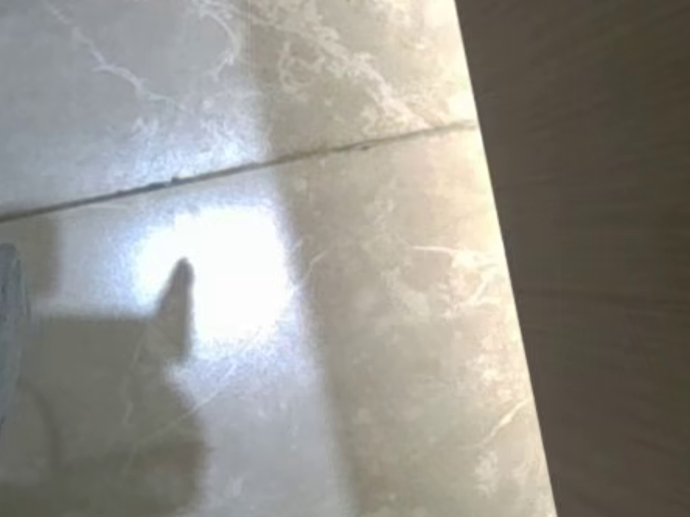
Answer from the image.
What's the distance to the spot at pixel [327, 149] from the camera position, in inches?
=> 24.8 in
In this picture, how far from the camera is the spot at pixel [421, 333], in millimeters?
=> 641 mm
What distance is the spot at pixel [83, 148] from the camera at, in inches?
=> 23.6 in
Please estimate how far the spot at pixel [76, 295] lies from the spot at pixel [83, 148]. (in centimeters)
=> 8.7 cm
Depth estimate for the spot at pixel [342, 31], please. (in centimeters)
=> 63.5 cm
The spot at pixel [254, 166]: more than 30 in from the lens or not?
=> no
